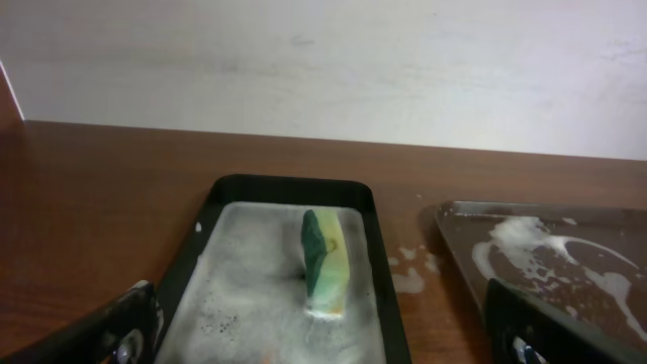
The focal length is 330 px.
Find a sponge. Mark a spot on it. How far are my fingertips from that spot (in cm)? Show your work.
Where the fingertips would meet: at (320, 298), depth ≈ 9.5 cm
Sponge: at (321, 236), depth ≈ 30.9 cm
Forward = object depth - fingertip depth = 30.9 - 9.5 = 21.4 cm
Right of the fingertips ≈ -0.1 cm
Down from the fingertips ≈ 1.6 cm
Total distance = sqrt(forward^2 + right^2 + down^2) = sqrt(21.4^2 + (-0.1)^2 + 1.6^2) = 21.5 cm
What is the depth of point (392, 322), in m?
0.261
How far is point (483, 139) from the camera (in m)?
0.627
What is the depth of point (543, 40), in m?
0.538
